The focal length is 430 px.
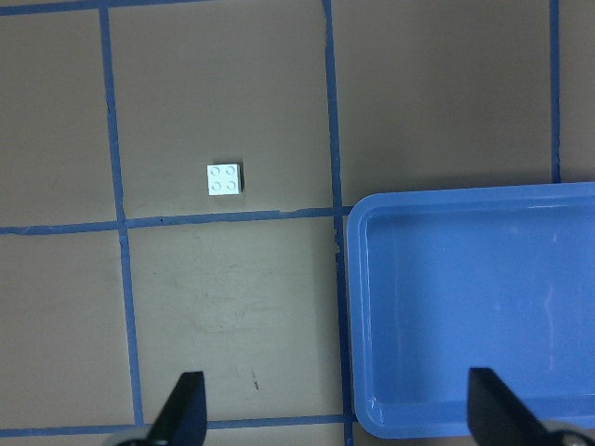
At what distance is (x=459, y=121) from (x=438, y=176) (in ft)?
0.208

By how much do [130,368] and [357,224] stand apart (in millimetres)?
309

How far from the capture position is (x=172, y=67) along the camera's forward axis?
0.472 m

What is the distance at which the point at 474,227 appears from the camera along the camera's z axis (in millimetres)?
475

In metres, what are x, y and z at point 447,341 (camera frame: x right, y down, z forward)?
(0.166, 0.131, 0.485)

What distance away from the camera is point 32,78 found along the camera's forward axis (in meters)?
0.475

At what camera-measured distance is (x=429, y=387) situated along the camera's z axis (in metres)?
0.489

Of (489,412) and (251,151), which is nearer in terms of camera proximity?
(489,412)

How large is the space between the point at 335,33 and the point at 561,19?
9.61 inches

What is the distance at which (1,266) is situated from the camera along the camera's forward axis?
0.492 meters

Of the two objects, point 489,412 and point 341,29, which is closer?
point 489,412

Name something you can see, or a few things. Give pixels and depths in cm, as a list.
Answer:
- tray (474, 308): 48.2 cm
- block (225, 178): 47.5 cm

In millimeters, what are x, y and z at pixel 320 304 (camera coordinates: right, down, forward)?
(23, 90, 489)

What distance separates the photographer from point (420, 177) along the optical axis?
0.475 m

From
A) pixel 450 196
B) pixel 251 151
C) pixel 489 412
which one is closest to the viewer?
pixel 489 412

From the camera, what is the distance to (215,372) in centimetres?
49.7

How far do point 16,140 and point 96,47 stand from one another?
138mm

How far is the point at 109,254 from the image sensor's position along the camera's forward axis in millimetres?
490
